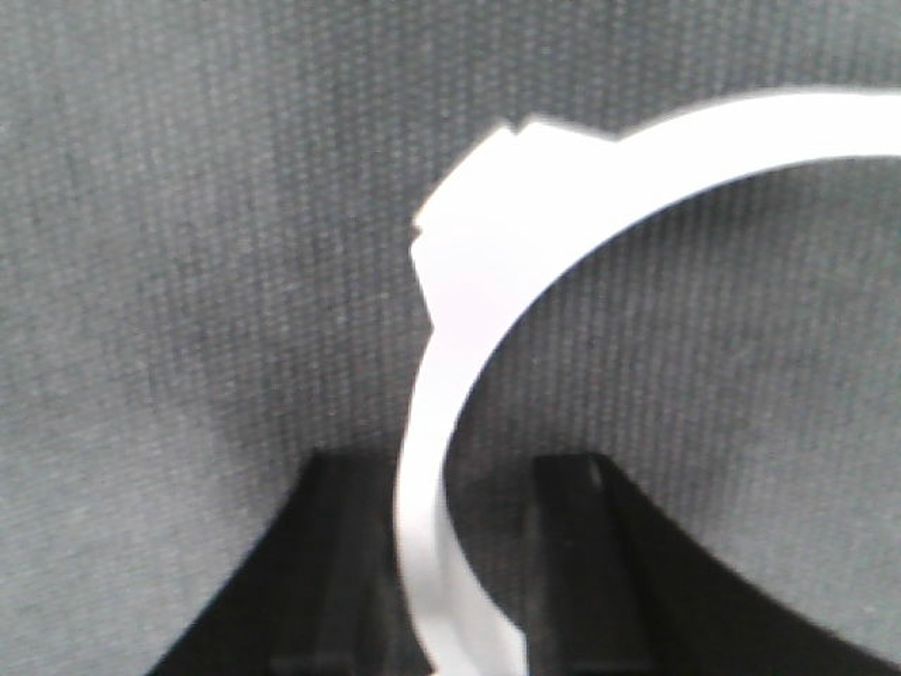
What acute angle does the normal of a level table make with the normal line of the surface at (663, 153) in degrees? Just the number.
18
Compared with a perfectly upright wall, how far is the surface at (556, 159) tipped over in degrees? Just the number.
44
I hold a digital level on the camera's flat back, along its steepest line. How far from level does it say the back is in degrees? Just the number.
21
